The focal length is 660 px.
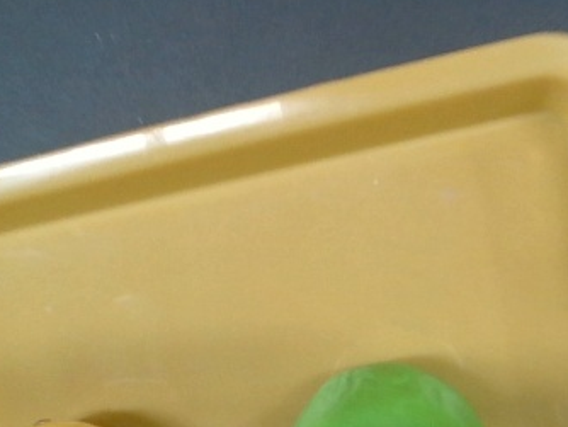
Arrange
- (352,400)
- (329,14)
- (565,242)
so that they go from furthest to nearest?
(329,14)
(565,242)
(352,400)

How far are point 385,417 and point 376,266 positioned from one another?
0.07 meters

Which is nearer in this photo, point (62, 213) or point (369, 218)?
point (369, 218)

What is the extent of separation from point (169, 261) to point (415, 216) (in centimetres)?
10.3

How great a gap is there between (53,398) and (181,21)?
0.555 ft

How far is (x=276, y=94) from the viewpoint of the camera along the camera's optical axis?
26.7cm

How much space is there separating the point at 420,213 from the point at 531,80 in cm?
6.5

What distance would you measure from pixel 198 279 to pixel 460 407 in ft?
0.39

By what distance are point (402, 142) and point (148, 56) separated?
10.9 centimetres

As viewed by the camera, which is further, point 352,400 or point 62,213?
point 62,213

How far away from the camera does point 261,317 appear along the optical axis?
271 millimetres

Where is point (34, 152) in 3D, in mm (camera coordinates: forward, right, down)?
(292, -104, -25)

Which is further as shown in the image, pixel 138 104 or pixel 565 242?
pixel 138 104

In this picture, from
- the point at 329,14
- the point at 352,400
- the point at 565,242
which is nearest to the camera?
the point at 352,400

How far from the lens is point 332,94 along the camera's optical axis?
9.06 inches

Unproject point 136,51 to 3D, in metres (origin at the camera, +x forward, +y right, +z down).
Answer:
(0.279, -0.059, -0.066)

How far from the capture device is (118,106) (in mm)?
283

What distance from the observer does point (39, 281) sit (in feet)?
0.96

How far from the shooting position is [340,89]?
0.752 ft

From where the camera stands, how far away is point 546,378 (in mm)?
245

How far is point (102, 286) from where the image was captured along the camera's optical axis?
0.939ft

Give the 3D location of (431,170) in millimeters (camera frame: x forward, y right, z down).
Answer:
(252, 57, -16)

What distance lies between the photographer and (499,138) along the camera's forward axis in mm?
246
